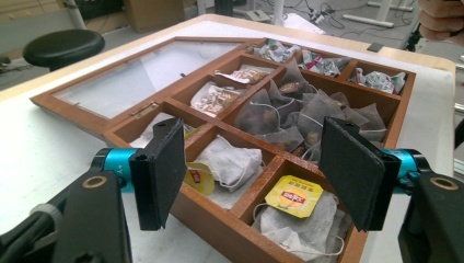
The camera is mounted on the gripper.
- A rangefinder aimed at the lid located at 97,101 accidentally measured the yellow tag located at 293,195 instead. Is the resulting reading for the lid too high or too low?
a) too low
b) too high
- a)
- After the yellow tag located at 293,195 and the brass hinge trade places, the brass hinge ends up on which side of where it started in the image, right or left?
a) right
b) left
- a)
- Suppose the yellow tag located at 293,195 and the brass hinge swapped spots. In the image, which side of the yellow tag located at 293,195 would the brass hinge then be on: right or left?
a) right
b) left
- a)
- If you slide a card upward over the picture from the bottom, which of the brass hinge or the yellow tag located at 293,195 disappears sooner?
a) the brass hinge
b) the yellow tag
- b)
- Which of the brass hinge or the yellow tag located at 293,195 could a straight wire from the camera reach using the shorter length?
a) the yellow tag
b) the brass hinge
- a)
